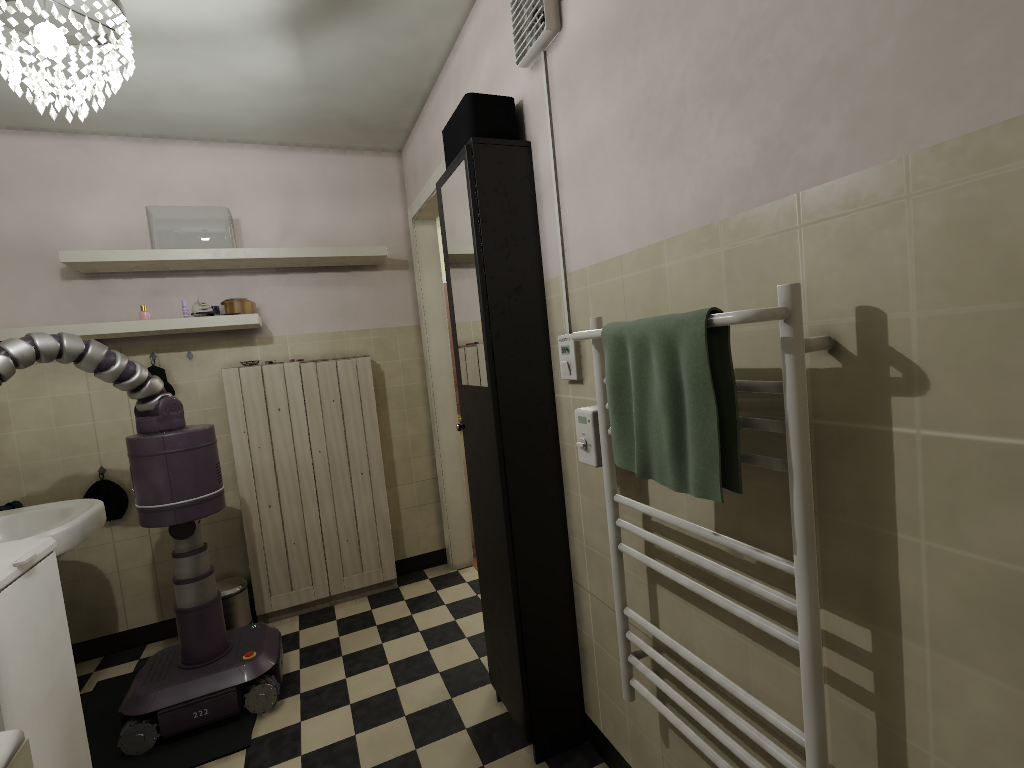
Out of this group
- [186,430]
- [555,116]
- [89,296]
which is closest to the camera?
[555,116]

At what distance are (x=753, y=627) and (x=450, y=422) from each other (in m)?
2.238

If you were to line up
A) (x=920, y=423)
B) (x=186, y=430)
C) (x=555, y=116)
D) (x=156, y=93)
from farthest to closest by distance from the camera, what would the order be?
(x=156, y=93) > (x=186, y=430) > (x=555, y=116) > (x=920, y=423)

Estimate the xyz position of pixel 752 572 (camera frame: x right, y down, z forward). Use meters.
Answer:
(0.447, 0.351, 0.936)

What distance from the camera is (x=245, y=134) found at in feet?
8.395

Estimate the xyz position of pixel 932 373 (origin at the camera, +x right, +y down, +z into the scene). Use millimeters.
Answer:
(529, -13, 632)

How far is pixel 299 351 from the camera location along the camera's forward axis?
2.792m

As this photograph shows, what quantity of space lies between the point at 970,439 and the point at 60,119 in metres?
3.290

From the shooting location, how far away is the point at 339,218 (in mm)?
2855

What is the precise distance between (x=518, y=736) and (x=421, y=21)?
2.541m

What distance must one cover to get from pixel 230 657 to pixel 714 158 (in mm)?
2369

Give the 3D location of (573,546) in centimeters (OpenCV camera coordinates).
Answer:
(19.3, 51.0, 157.9)

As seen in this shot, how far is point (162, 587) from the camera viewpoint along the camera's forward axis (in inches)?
101.07

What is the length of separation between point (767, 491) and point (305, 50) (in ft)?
7.186

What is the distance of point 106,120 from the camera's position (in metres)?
2.290

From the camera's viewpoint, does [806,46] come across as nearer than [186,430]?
Yes

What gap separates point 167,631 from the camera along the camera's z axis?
2.581 meters

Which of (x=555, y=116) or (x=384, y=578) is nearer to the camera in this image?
(x=555, y=116)

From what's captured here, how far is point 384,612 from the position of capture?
8.621 ft

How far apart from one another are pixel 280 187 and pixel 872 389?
2894 millimetres

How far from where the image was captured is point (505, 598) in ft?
5.229

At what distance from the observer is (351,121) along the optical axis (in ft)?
8.316

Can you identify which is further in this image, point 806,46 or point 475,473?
point 475,473
